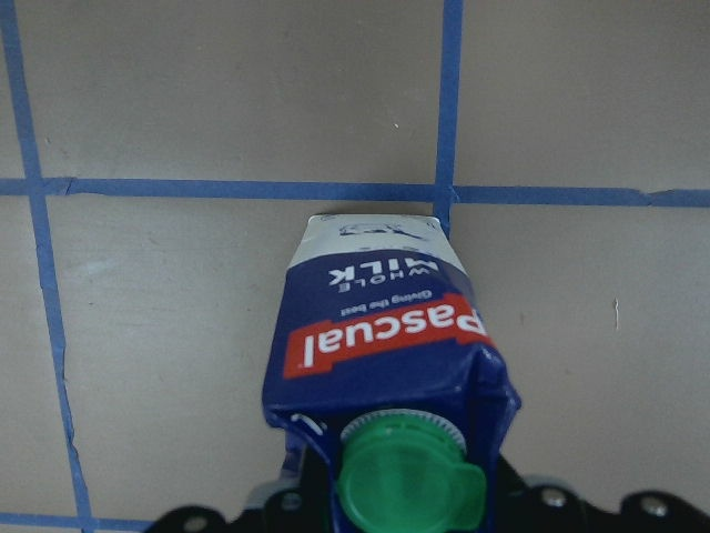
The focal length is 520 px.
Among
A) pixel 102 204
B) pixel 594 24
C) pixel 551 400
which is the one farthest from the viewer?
pixel 551 400

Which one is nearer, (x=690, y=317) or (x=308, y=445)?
(x=308, y=445)

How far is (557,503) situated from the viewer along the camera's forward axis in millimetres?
111

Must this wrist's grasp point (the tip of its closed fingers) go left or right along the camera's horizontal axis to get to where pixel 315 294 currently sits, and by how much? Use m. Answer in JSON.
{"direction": "left", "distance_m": 0.025}

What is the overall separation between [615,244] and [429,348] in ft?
0.698

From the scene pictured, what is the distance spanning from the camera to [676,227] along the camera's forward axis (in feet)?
0.955

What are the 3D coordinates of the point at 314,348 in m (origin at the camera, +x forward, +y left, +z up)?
(0.137, 0.011, -0.022)

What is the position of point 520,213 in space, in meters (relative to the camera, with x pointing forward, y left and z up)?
(0.293, -0.093, 0.030)

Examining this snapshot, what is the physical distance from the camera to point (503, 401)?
0.130 meters

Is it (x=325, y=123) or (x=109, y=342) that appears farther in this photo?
(x=109, y=342)

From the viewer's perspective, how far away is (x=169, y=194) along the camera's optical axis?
299 mm

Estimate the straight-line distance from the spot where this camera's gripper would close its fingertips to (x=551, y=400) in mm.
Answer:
198

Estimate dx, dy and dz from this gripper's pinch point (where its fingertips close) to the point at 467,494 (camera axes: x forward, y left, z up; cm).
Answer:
(-3.7, -1.5, 0.3)

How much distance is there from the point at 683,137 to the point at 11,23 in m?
0.369

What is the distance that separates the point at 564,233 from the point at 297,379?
8.59 inches

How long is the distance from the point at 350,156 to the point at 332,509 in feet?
0.674

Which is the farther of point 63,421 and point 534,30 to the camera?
point 63,421

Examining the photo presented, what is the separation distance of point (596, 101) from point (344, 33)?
0.455ft

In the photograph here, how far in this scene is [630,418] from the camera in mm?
324

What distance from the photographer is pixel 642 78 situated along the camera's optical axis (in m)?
0.271

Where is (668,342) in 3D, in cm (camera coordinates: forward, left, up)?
(31.0, -18.7, -4.6)

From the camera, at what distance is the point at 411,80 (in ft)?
0.907

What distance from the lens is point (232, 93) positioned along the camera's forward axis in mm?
282

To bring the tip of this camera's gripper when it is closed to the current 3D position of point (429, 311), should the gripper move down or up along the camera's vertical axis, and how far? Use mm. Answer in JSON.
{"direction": "up", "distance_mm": 45}

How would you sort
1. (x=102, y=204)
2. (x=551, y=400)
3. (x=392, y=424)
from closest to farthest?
(x=392, y=424) < (x=102, y=204) < (x=551, y=400)

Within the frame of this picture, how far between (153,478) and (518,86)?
0.339 meters

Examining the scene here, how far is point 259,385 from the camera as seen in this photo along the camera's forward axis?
33.0cm
